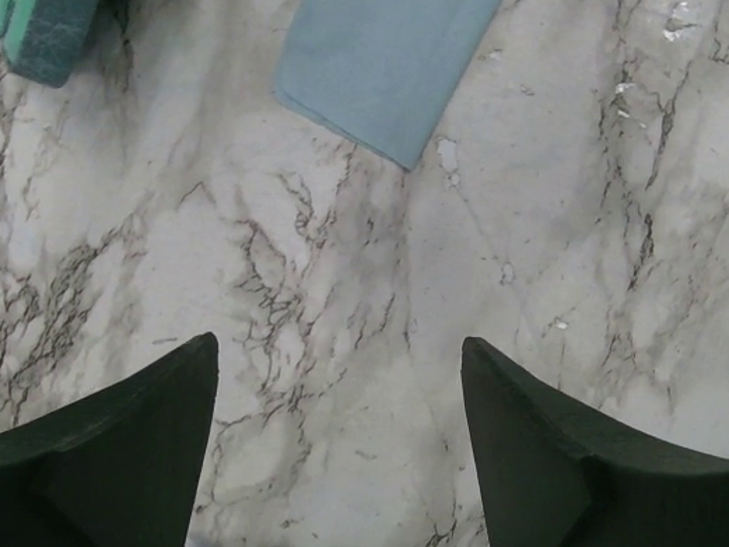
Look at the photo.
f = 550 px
Relative to the camera, the spot at (344, 60) sits at a depth of 21.9 centimetres.
Relative to the camera, the spot at (553, 304) sits at a depth of 22.4 centimetres.
Relative to the camera, the spot at (262, 445) sits at a depth of 25.3 centimetres.
Relative to the camera, the spot at (249, 307) sits at a depth of 24.3 centimetres.
Relative to the camera, the spot at (0, 325) sits at a depth of 26.2 centimetres.
Relative to the camera, the spot at (200, 23) sits at a depth of 22.6 centimetres.
The actual distance between the spot at (613, 487) and the spot at (262, 445) is close to 21.6 centimetres.
